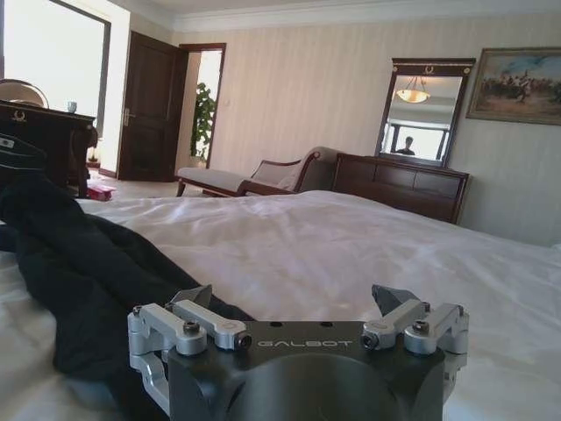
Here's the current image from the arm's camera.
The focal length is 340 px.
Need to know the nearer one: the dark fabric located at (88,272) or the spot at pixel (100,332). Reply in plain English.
Of the spot at pixel (100,332) and the dark fabric located at (88,272), the one nearer the lens is the spot at pixel (100,332).
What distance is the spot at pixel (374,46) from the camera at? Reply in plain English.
Seen from the camera, the spot at pixel (374,46) lies at a depth of 11.7ft.
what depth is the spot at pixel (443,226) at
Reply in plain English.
From the look of it, the spot at pixel (443,226) is 4.2ft from the camera.
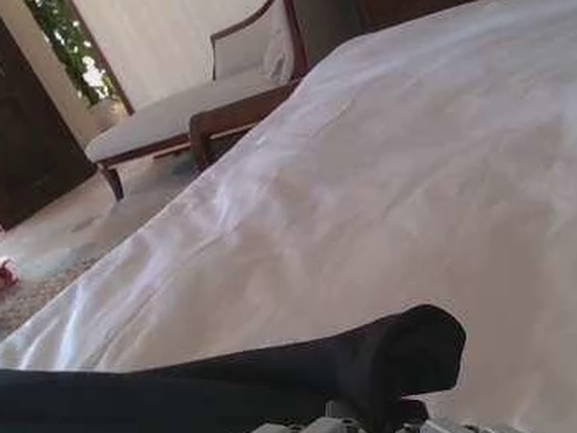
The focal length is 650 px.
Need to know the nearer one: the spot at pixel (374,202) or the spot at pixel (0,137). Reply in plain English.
Of the spot at pixel (0,137) and the spot at pixel (374,202), the one nearer the lens is the spot at pixel (374,202).
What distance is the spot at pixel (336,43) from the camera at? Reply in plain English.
Seen from the camera, the spot at pixel (336,43) lies at a depth of 10.8ft.
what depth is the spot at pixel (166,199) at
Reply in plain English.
From the look of it, the spot at pixel (166,199) is 12.0ft from the camera.
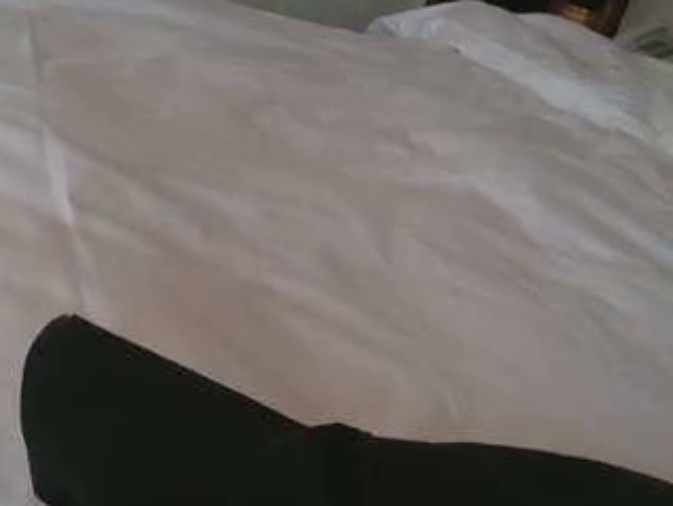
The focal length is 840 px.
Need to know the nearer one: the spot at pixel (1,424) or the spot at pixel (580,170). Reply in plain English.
Of the spot at pixel (580,170) and the spot at pixel (1,424), the one nearer the lens is the spot at pixel (1,424).
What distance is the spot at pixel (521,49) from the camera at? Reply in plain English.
Seen from the camera, the spot at pixel (521,49) lies at a depth of 4.9ft.
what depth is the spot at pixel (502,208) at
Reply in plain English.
From the look of it, the spot at pixel (502,208) is 2.4ft from the camera.
